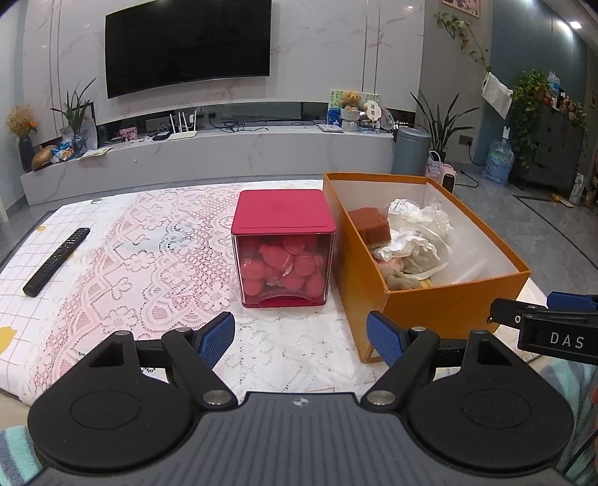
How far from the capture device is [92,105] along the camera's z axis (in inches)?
56.40

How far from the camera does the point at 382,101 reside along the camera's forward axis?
6.022 feet

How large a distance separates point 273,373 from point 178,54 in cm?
193.4

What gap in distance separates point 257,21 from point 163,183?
50.17 inches

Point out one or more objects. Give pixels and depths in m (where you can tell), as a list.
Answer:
- lace tablecloth [149,261]
- red cube container [282,248]: 0.312 m
- open orange shoe box [448,303]: 0.240 m
- black remote [55,261]

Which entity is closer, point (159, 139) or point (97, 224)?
point (97, 224)

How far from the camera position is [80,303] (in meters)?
0.327

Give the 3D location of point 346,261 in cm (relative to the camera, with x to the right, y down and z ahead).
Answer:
(5.5, 1.1, 33.2)

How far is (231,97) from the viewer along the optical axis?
1.684m

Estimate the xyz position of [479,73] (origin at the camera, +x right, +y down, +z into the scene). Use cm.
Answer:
(157.4, -157.7, 169.0)

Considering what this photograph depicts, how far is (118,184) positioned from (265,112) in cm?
119.4

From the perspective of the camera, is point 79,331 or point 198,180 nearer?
point 79,331

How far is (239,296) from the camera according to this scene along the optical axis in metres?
0.364

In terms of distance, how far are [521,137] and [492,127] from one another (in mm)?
323

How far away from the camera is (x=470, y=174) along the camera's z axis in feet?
7.276

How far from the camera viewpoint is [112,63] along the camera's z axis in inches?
49.04

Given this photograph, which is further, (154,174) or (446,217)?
(154,174)

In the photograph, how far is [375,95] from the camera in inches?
70.12
